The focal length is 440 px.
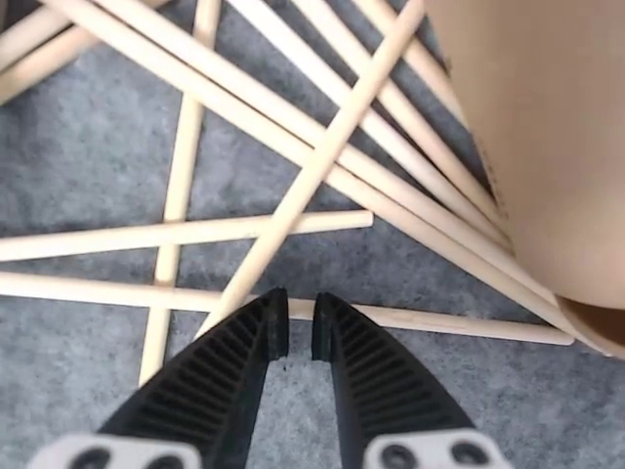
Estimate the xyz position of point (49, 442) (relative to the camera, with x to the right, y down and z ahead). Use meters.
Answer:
(-0.080, 0.061, 0.128)

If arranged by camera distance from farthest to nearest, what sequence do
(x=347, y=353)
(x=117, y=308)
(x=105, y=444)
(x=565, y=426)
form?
(x=565, y=426) > (x=117, y=308) > (x=347, y=353) > (x=105, y=444)

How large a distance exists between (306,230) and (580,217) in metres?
0.066

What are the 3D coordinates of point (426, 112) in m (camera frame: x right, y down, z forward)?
(0.029, -0.034, 0.124)

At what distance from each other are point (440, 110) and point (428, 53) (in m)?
0.016

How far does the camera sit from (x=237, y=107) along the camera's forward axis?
0.363 feet

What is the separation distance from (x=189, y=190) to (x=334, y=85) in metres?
0.047

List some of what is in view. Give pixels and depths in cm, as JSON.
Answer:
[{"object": "cup", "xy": [527, 128], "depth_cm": 8.3}]

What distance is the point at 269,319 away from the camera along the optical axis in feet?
0.355

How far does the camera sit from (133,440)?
73 millimetres

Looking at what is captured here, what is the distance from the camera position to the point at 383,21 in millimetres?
117

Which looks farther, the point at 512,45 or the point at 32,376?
the point at 32,376

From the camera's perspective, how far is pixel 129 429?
77 millimetres

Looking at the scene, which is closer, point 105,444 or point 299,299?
point 105,444

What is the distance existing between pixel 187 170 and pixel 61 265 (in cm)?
4.3

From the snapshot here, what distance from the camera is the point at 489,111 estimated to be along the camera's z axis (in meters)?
0.090

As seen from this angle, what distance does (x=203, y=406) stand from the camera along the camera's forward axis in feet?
0.274

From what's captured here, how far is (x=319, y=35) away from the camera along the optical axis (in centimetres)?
11.6
